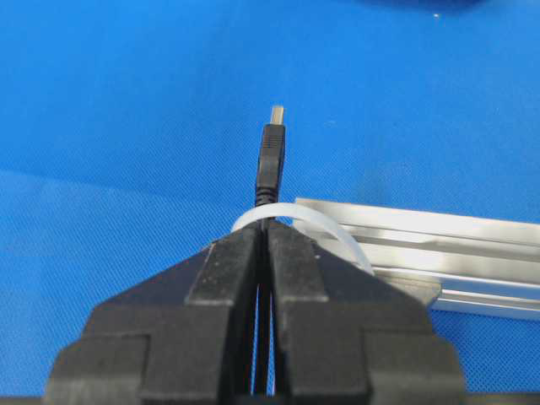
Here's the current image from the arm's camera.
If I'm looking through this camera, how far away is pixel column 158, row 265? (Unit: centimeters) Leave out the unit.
21.8
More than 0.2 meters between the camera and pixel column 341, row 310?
no
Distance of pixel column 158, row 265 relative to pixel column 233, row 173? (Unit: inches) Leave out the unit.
2.1
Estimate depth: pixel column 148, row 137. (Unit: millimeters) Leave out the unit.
252
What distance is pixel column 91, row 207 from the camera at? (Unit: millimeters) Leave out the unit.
231
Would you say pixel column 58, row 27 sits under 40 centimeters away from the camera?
yes
